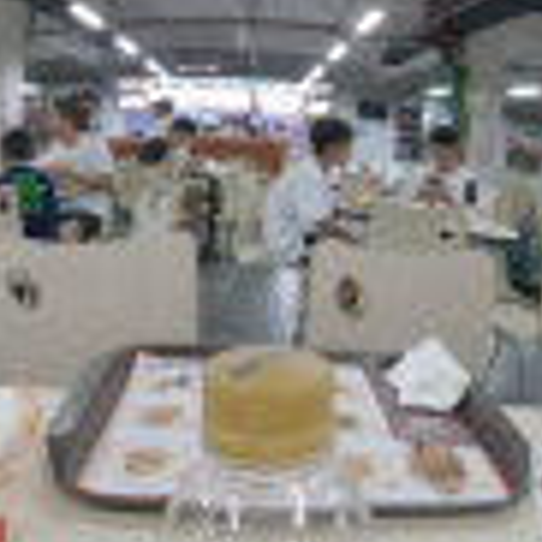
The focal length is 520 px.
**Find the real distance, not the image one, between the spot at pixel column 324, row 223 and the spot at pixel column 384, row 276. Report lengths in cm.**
Around 153.2 cm, point to point.

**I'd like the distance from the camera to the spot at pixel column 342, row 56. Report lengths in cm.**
It's roughly 742.2 cm from the lens.

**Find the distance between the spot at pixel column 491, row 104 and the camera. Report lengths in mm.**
I'd say 6564 mm.

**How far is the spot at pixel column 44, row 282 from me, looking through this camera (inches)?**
About 29.4 in from the camera.

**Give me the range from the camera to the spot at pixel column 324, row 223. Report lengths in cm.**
Somewhere near 231.4 cm.

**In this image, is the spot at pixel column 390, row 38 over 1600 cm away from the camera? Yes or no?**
No

